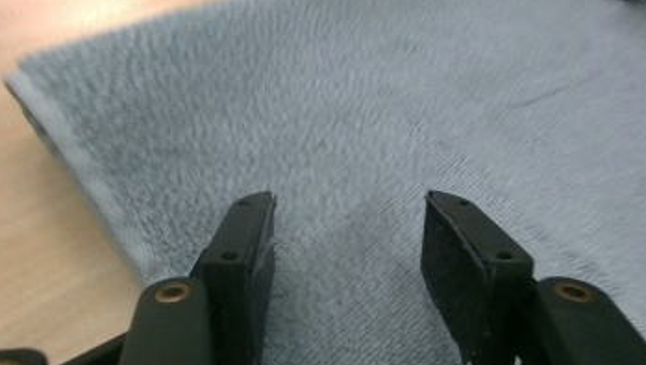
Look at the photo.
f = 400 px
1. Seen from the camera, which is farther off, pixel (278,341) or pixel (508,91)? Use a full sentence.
Between pixel (278,341) and pixel (508,91), the greater distance from the camera belongs to pixel (508,91).
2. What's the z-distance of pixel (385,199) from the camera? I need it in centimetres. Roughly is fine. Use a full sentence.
The distance from the camera to pixel (385,199) is 13 centimeters.
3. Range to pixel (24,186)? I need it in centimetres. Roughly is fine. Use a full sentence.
Pixel (24,186) has a depth from the camera of 12 centimeters.
